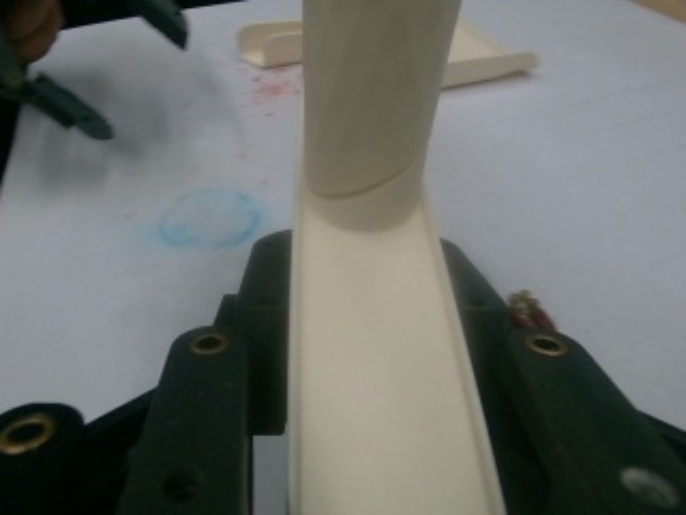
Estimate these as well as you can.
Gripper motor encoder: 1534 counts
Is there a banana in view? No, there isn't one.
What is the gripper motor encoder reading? The gripper motor encoder reads 1534 counts.
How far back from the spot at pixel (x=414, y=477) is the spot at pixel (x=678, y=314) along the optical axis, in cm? That's about 12.1 centimeters.
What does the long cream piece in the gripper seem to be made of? It seems to be made of smooth plastic.
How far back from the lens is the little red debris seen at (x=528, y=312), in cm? Roughly 18.1 centimeters.
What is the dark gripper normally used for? It is normally used for grasping and holding objects.
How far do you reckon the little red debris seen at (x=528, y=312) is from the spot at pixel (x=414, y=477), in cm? About 13.2 centimeters.
